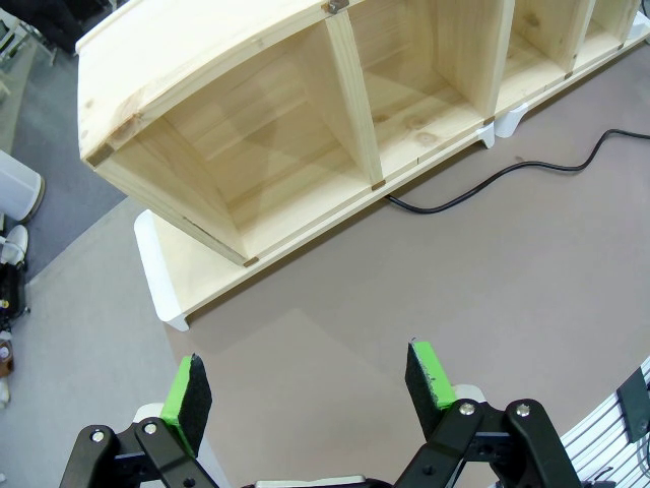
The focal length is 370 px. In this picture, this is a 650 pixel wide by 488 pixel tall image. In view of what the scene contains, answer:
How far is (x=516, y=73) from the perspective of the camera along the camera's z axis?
1.498 feet

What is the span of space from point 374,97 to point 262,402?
0.456 m

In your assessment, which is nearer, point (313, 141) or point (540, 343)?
point (540, 343)

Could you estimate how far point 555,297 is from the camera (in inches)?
16.53

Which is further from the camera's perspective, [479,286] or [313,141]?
[313,141]

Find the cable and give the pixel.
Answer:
[488,183]

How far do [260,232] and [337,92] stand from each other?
21.5 centimetres

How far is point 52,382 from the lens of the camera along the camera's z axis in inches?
30.24

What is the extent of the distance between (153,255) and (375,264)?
336 millimetres

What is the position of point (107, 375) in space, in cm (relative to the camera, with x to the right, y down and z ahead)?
(-50.6, 29.3, 71.9)

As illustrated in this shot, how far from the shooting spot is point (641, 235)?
40.5 cm

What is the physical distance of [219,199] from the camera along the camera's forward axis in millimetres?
480

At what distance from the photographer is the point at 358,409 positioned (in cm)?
44.1

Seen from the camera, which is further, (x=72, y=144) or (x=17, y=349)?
(x=72, y=144)

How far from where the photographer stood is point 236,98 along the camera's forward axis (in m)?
0.457

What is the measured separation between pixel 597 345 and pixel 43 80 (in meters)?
3.101

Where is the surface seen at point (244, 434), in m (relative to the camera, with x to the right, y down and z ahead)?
(-0.113, 0.259, 0.463)

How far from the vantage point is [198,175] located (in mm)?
449
